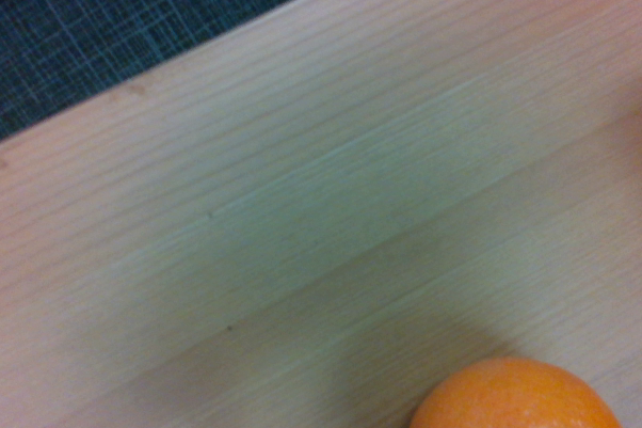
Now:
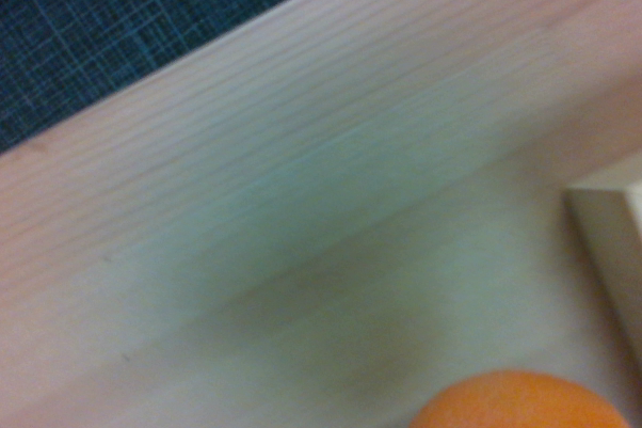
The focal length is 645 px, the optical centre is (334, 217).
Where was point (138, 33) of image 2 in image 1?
[148, 31]
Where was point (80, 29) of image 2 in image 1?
[89, 24]
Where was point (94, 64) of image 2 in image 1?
[102, 60]
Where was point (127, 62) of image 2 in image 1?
[136, 59]
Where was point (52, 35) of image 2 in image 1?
[60, 30]
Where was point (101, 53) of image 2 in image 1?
[110, 49]
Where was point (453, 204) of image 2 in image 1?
[575, 164]
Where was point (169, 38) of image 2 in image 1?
[179, 37]
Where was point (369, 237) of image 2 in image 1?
[487, 197]
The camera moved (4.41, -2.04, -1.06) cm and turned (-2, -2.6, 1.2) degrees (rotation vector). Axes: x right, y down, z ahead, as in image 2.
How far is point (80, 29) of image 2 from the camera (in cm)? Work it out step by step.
Match in image 1: (89, 24)
Lens distortion: small
Without the rotation = (89, 24) rotated by (2, 2.6, -1.2) degrees = (115, 7)
Disparity in x = 115 - 80 = 35 px
Pixels from centre = 115 - 334 = -219 px
Depth = (focal length * move right - pixels from centre * move ahead) / disparity = (645 * 4.41 - (-219) * (-1.06)) / 35 = (2844.45 - 232.14) / 35 = 2612.31 / 35 = 74.6 cm
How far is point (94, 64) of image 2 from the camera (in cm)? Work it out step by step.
Match in image 1: (102, 60)
Lens distortion: small
Without the rotation = (102, 60) rotated by (2, 2.6, -1.2) degrees = (129, 43)
Disparity in x = 129 - 94 = 35 px
Pixels from centre = 129 - 334 = -205 px
Depth = (focal length * move right - pixels from centre * move ahead) / disparity = (645 * 4.41 - (-205) * (-1.06)) / 35 = (2844.45 - 217.3) / 35 = 2627.15 / 35 = 75.1 cm
